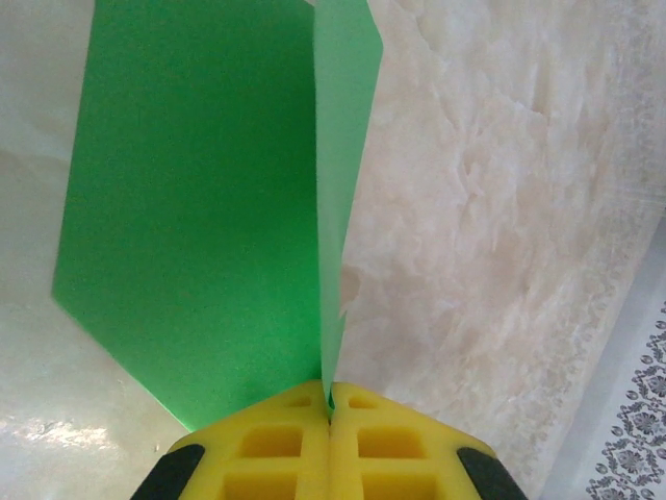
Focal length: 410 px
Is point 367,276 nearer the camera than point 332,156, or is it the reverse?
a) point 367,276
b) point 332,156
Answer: b
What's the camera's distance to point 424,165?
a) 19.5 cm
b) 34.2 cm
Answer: a
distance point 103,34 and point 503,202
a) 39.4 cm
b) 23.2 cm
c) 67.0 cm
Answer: b
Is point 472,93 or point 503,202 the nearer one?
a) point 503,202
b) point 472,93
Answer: b
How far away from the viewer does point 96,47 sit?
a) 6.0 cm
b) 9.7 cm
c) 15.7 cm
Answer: b
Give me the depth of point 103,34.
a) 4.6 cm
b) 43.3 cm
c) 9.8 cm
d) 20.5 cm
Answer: c
